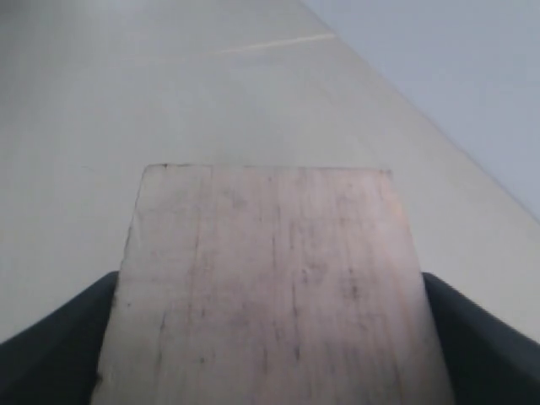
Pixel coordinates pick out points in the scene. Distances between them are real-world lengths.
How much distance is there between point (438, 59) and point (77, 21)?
0.649 metres

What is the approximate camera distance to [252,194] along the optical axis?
13.2 centimetres

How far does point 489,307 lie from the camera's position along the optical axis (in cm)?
33.5

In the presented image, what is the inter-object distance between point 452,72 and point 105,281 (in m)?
0.450

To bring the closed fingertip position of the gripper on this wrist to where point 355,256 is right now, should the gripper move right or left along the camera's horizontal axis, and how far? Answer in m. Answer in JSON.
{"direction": "right", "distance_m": 0.025}

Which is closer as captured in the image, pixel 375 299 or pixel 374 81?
pixel 375 299

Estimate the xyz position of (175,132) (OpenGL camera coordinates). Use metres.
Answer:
(-0.115, 0.066, -0.516)

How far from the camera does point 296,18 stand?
0.766m

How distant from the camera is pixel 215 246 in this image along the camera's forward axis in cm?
12.1

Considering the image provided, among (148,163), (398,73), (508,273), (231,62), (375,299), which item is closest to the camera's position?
(375,299)

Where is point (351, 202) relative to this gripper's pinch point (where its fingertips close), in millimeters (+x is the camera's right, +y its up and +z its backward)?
(26, 27, -9)

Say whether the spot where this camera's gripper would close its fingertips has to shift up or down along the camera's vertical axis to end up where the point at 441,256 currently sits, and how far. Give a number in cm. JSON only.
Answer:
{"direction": "down", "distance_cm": 3.0}

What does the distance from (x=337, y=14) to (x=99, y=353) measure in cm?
66.1

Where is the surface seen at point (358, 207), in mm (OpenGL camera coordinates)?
(28, -6, -128)

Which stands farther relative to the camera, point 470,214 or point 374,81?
point 374,81

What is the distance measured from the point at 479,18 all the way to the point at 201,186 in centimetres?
38.1

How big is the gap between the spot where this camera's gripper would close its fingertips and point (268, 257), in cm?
1.1

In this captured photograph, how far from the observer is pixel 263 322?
0.108m

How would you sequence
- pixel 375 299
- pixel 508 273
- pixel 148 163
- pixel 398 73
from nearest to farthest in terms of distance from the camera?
1. pixel 375 299
2. pixel 508 273
3. pixel 148 163
4. pixel 398 73

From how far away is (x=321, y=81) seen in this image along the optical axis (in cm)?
59.8

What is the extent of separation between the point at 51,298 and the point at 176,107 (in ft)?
0.959

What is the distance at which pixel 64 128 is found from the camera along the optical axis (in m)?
0.528

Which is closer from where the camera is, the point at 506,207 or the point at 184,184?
the point at 184,184

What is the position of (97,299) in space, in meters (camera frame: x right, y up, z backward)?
(-0.039, -0.026, -0.097)

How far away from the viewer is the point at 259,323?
108 mm

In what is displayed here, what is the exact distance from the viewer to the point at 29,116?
550 millimetres

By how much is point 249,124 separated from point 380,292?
43.0 cm
